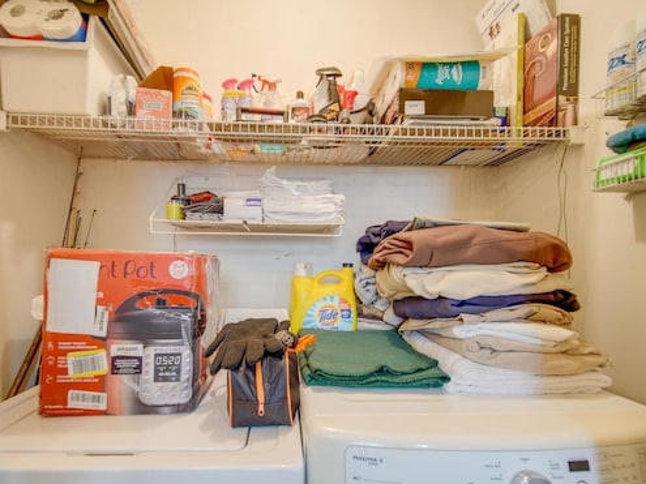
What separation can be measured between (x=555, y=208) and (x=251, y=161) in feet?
3.78

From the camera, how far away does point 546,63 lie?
120 cm

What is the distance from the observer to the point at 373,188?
149 centimetres

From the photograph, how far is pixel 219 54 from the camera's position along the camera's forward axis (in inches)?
57.0

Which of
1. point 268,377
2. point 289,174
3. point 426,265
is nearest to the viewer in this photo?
point 268,377

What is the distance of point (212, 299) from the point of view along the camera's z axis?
964mm

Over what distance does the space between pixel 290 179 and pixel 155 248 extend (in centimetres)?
65

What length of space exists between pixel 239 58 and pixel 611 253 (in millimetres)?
1517

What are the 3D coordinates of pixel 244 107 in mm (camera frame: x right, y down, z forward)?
(-270, -443, 1114)

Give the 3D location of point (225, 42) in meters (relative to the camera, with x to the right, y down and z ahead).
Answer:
(-0.43, -0.85, 1.45)

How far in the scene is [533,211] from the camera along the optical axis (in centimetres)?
135

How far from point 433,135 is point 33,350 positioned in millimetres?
1509

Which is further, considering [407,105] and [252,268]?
[252,268]

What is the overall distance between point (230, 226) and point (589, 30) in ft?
4.32

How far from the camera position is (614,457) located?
595 mm

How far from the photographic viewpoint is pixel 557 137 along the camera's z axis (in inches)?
45.5

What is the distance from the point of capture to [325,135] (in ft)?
3.68

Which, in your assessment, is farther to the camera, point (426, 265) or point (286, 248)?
point (286, 248)

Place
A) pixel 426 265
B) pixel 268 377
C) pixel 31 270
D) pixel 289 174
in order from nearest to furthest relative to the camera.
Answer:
pixel 268 377, pixel 426 265, pixel 31 270, pixel 289 174

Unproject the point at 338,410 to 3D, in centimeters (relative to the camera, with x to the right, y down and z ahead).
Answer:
(3, 34, 63)

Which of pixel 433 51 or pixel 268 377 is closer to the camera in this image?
pixel 268 377

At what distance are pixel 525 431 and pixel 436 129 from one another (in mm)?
902

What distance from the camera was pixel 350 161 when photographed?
144 centimetres
